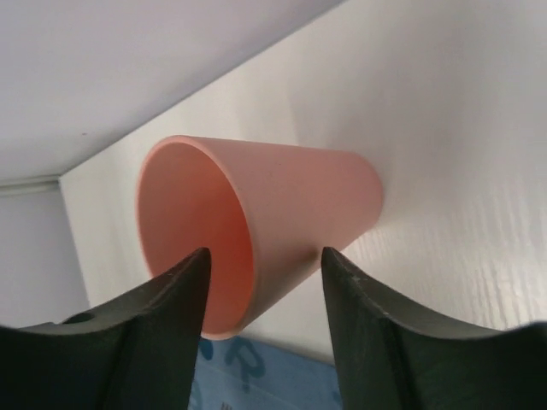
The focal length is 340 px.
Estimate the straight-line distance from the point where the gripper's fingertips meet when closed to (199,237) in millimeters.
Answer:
44

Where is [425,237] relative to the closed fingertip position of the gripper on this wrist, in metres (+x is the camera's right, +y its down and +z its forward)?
(0.095, -0.003, 0.051)

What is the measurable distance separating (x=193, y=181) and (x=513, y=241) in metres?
0.166

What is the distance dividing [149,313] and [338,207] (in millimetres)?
101

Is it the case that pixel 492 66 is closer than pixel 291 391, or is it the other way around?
pixel 492 66

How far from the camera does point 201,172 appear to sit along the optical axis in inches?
6.50

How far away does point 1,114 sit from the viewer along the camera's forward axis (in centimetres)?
30.2

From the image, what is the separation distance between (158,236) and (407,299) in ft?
0.386

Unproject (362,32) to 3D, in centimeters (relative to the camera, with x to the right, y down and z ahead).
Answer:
(5.5, -10.7, 20.3)

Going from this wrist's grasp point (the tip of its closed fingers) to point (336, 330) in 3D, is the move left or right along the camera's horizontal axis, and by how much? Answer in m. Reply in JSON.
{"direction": "right", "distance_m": 0.027}

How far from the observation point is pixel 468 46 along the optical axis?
0.169m

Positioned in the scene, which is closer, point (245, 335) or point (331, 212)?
point (331, 212)

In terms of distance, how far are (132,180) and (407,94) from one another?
358 mm

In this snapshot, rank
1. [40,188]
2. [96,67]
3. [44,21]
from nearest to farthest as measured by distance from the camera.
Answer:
[44,21] → [96,67] → [40,188]

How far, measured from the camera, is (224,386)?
37.2 centimetres

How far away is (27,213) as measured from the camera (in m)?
0.670

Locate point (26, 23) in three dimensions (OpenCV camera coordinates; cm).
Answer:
(-13.8, -10.3, 18.5)

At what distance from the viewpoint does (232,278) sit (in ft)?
0.555

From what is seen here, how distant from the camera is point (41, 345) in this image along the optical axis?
4.2cm

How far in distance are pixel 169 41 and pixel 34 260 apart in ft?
2.084

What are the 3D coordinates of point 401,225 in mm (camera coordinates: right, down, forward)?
(80, 11, 208)

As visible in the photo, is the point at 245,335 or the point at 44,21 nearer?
the point at 44,21

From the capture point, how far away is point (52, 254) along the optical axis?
69.0 cm

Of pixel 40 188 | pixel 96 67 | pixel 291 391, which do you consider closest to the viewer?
pixel 96 67

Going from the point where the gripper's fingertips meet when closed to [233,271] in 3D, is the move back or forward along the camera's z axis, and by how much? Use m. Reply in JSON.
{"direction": "forward", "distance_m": 0.024}

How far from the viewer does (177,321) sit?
97 millimetres

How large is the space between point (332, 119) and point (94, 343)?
205 mm
